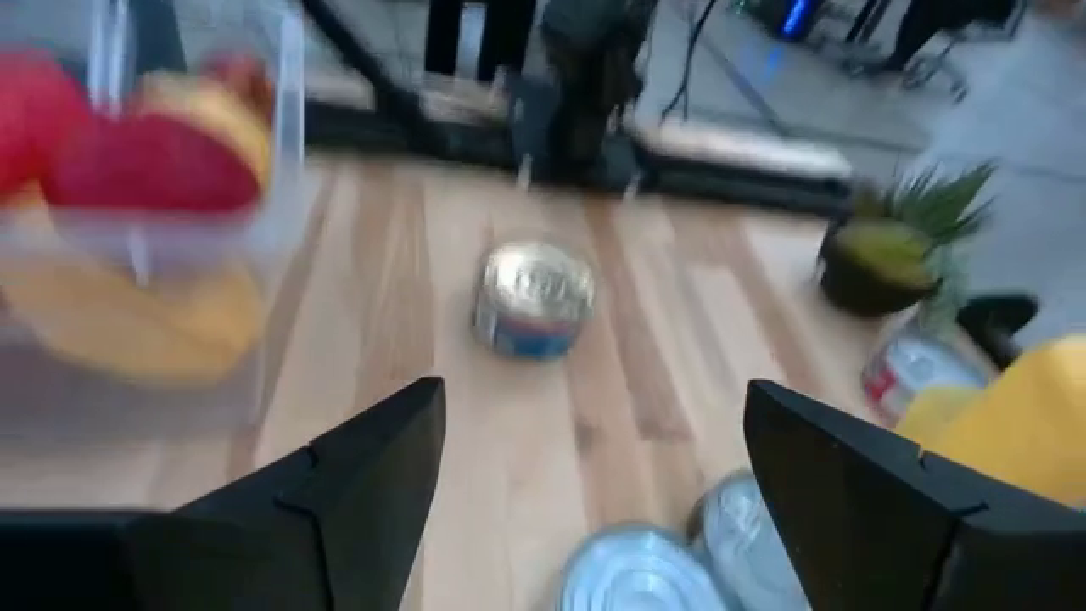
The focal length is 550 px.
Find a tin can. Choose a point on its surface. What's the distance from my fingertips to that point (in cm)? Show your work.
Where the fingertips would meet: pixel (597, 402), depth ≈ 10.9 cm
Tin can: pixel (537, 280), depth ≈ 37.6 cm
Forward = object depth - fingertip depth = 37.6 - 10.9 = 26.7 cm
Right of the fingertips ≈ -1.5 cm
Down from the fingertips ≈ -3.7 cm
Total distance = sqrt(forward^2 + right^2 + down^2) = sqrt(26.7^2 + (-1.5)^2 + (-3.7)^2) = 27.0 cm
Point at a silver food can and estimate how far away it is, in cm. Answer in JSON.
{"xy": [913, 364], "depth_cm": 41.5}
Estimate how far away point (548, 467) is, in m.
0.32
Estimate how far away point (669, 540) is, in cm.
27.5
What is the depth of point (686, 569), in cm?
26.7
